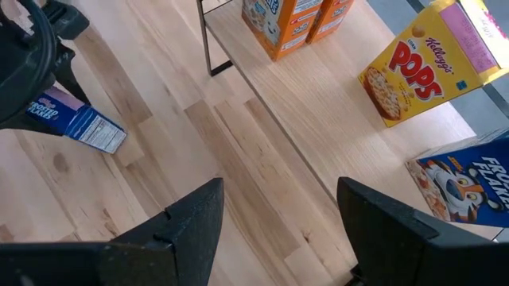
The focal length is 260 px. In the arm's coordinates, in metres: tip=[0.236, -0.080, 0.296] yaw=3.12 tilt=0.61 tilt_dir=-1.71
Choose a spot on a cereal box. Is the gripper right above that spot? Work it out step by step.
Cereal box: pixel (446, 56)
Where the gripper would land: (250, 202)
Error right in the image ≈ 0.142 m
Error up in the image ≈ 0.106 m
Image right, in the arm's axes = (cos(yaw), sin(yaw)) = (cos(3.12), sin(3.12)) = (-1.000, 0.022)
Image up, in the arm's axes = (-sin(yaw), cos(yaw)) = (-0.022, -1.000)
Move = error right · image right + error up · image up = 0.142 · (-1.000, 0.022) + 0.106 · (-0.022, -1.000) = (-0.144, -0.103) m
New position = tip + move = (0.236, -0.080) + (-0.144, -0.103) = (0.092, -0.183) m
Distance to move = √((-0.144)² + (-0.103)²) = 0.177 m
Lined up (within 0.02 m)? 0.177 ≥ 0.02, so no
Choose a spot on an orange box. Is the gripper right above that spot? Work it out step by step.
Orange box: pixel (278, 19)
Where the gripper would land: (250, 202)
Error right in the image ≈ 0.014 m
Error up in the image ≈ 0.162 m
Image right, in the arm's axes = (cos(yaw), sin(yaw)) = (cos(3.12), sin(3.12)) = (-1.000, 0.022)
Image up, in the arm's axes = (-sin(yaw), cos(yaw)) = (-0.022, -1.000)
Move = error right · image right + error up · image up = 0.014 · (-1.000, 0.022) + 0.162 · (-0.022, -1.000) = (-0.018, -0.162) m
New position = tip + move = (0.236, -0.080) + (-0.018, -0.162) = (0.218, -0.242) m
Distance to move = √((-0.018)² + (-0.162)²) = 0.163 m
Lined up (within 0.02 m)? 0.163 ≥ 0.02, so no
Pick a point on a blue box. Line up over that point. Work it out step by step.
Blue box: pixel (56, 110)
Where the gripper would land: (250, 202)
Error right in the image ≈ -0.224 m
Error up in the image ≈ 0.095 m
Image right, in the arm's axes = (cos(yaw), sin(yaw)) = (cos(3.12), sin(3.12)) = (-1.000, 0.022)
Image up, in the arm's axes = (-sin(yaw), cos(yaw)) = (-0.022, -1.000)
Move = error right · image right + error up · image up = -0.224 · (-1.000, 0.022) + 0.095 · (-0.022, -1.000) = (0.222, -0.100) m
New position = tip + move = (0.236, -0.080) + (0.222, -0.100) = (0.458, -0.180) m
Distance to move = √(0.222² + (-0.100)²) = 0.243 m
Lined up before the move (within 0.02 m)? 0.243 ≥ 0.02, so no
